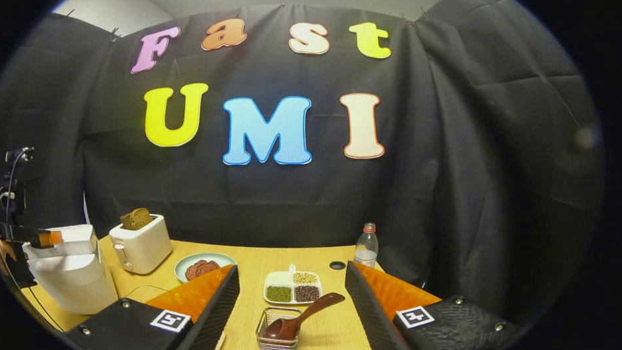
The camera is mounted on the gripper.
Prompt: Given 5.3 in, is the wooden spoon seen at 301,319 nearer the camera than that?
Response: No.

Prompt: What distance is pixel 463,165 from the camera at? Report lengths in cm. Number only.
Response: 62.0

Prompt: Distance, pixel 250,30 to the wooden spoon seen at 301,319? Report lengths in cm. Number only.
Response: 121.7

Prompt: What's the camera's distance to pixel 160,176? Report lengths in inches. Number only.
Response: 29.7

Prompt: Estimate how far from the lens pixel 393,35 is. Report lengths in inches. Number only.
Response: 33.0

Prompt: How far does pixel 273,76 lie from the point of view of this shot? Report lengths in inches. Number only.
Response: 31.3

